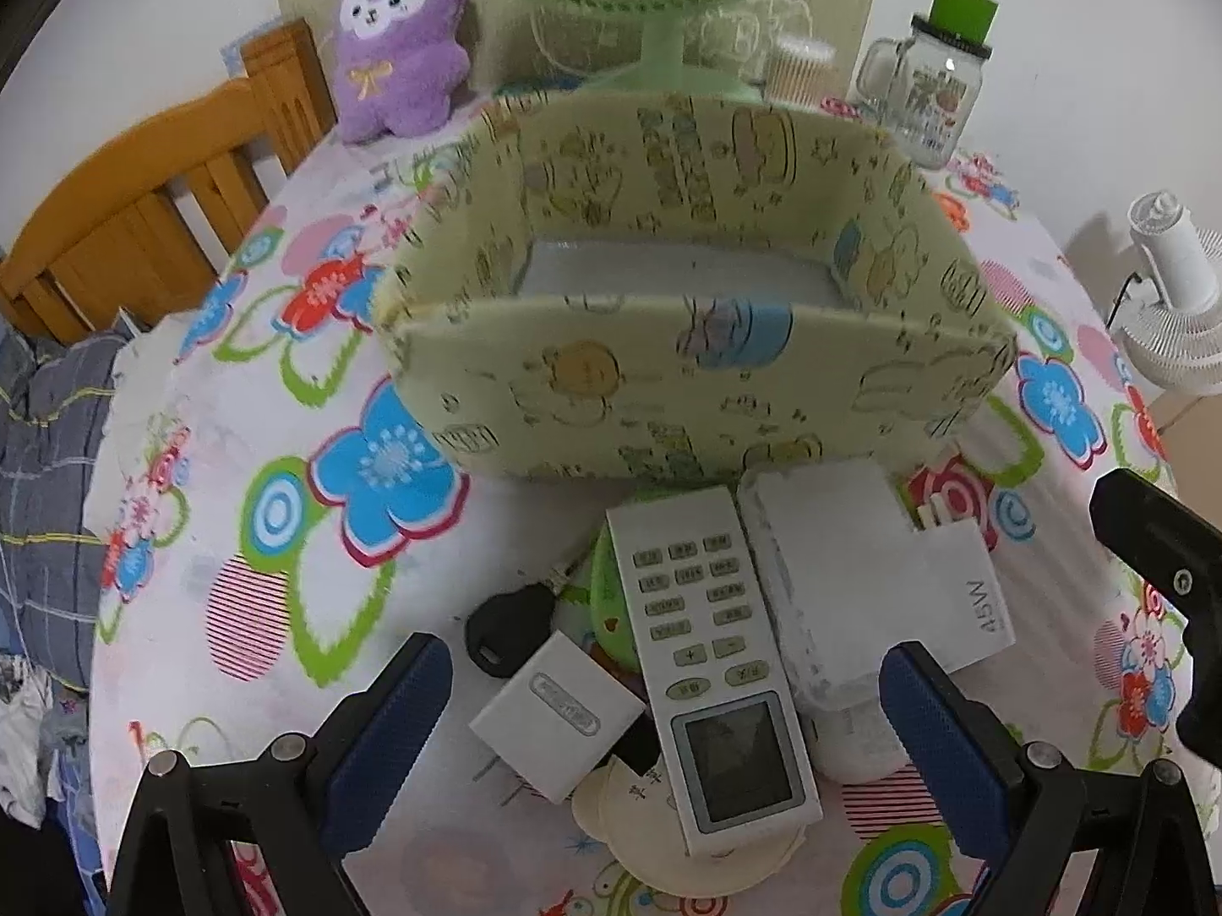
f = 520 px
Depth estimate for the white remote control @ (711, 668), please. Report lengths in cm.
15.4 cm
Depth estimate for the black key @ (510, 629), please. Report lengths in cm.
18.1 cm
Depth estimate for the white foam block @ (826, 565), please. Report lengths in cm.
15.7 cm
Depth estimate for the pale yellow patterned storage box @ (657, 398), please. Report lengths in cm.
14.9 cm
